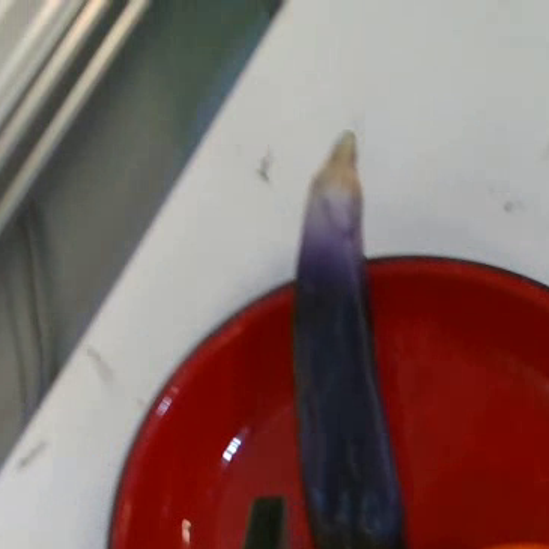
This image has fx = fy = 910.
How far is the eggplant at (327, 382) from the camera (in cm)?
36.8
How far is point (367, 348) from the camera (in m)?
0.365
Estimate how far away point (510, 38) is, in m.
0.457
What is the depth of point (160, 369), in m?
0.442
